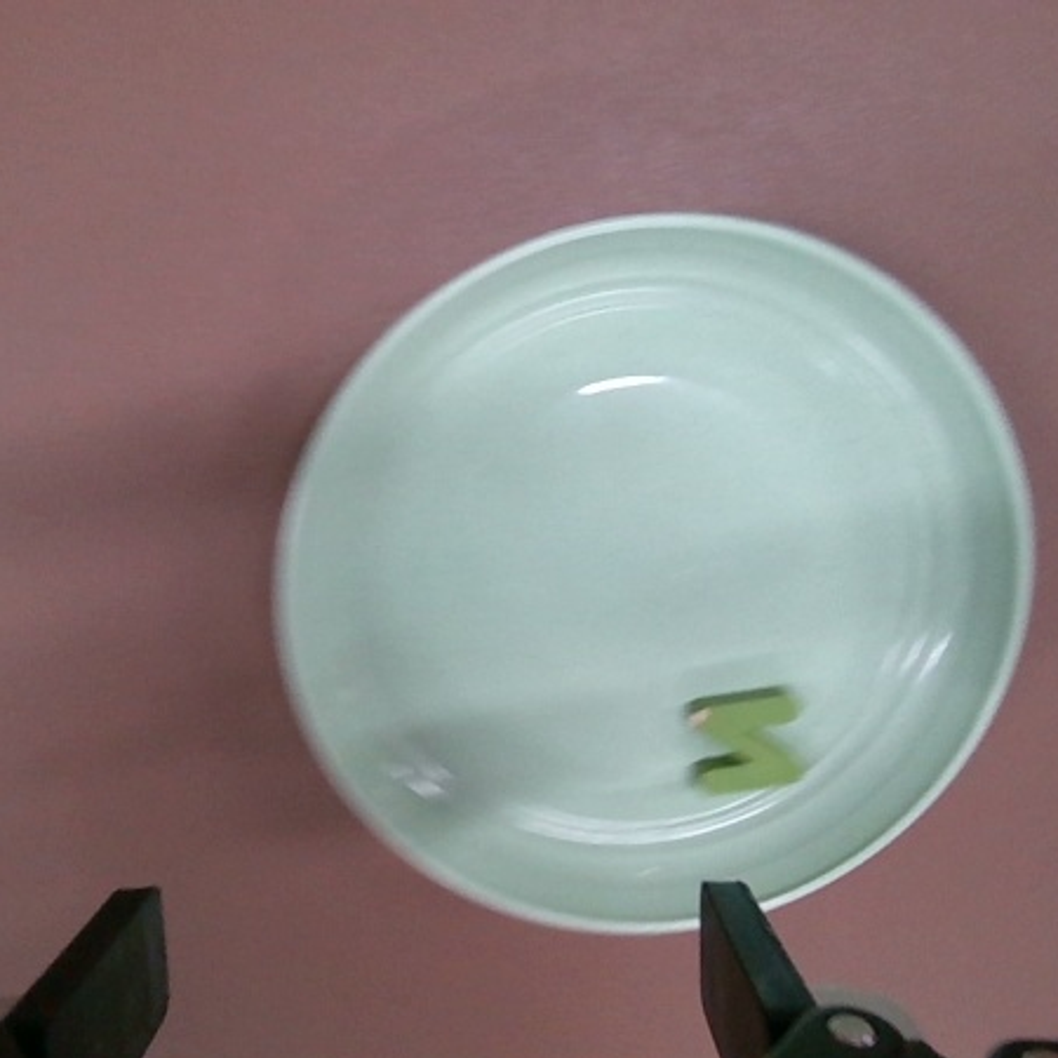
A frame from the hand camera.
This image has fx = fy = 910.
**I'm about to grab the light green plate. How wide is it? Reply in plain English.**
The estimated width of the light green plate is 19.8 centimeters.

